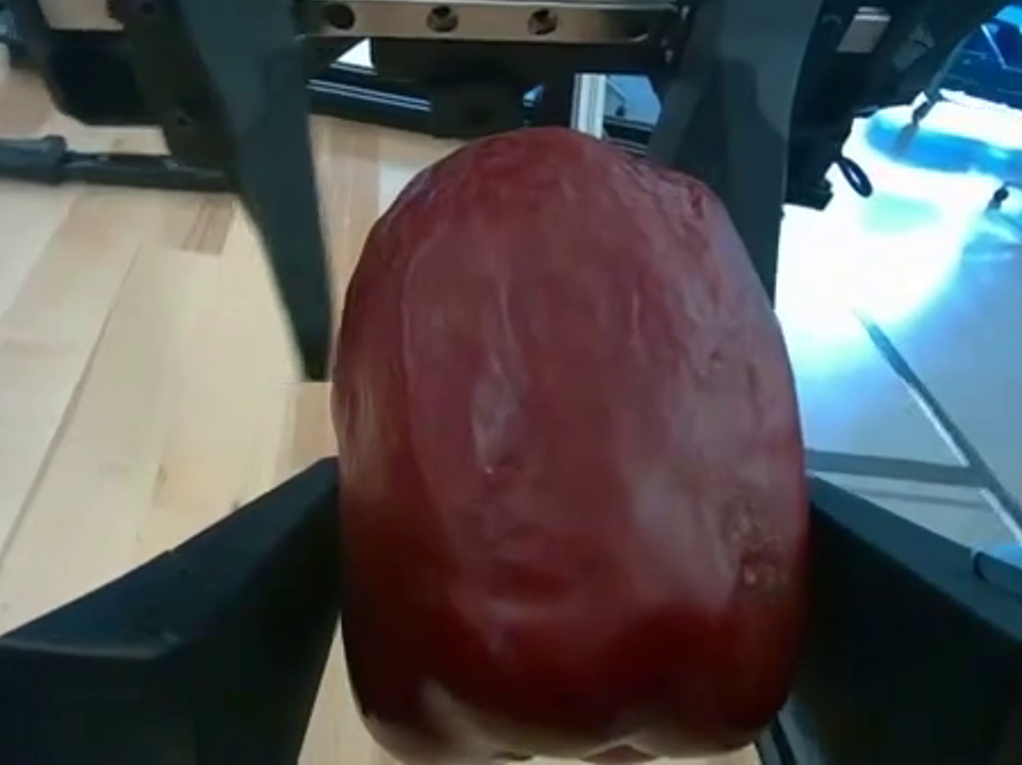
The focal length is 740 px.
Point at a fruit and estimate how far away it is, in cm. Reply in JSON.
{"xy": [567, 445], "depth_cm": 7.7}
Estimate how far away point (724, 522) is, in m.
0.08
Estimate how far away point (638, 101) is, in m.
0.64
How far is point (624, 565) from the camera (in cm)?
7.4
